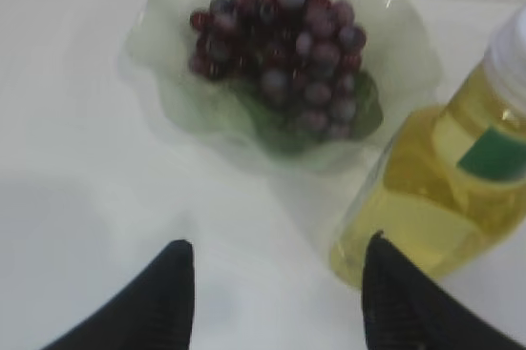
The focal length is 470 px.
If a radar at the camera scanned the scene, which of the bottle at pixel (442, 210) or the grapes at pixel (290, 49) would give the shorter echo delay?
The bottle
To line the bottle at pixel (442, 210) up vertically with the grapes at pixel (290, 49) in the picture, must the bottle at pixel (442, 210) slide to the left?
Yes
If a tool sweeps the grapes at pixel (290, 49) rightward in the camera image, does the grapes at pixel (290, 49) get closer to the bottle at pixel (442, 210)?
Yes
